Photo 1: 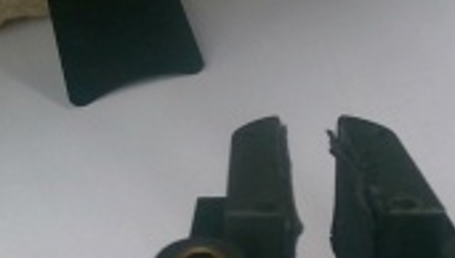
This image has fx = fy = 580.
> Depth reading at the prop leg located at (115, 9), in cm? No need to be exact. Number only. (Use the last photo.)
21
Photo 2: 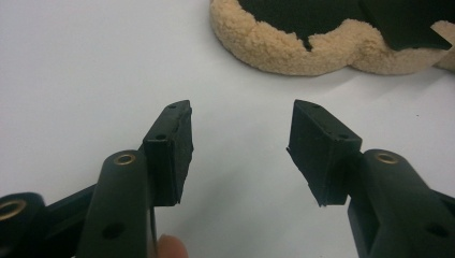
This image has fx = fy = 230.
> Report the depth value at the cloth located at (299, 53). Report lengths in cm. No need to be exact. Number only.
17
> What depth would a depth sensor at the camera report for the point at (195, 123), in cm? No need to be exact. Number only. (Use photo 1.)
21
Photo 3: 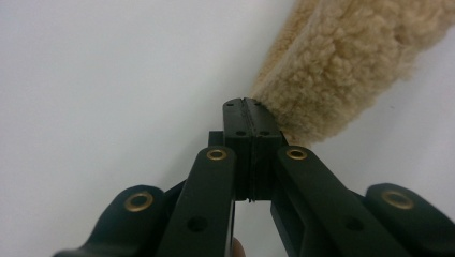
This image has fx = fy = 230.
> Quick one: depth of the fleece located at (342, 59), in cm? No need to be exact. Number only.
9
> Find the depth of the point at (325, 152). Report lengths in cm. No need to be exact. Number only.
16
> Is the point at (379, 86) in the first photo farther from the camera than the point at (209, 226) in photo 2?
Yes.
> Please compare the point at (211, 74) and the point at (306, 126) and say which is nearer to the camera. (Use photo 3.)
point at (306, 126)
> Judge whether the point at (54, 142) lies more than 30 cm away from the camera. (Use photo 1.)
No.
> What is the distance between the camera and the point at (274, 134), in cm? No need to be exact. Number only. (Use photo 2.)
16
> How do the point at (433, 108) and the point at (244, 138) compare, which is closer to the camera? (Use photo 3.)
point at (244, 138)
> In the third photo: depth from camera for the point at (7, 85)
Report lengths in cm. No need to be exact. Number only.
19
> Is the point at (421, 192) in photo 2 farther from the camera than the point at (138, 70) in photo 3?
No.
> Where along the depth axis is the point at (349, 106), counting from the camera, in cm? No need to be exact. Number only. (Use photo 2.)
18
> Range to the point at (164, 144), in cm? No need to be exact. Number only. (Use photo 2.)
8
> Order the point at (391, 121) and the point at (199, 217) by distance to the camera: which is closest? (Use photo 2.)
point at (199, 217)
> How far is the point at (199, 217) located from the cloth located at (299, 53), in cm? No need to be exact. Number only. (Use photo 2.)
13
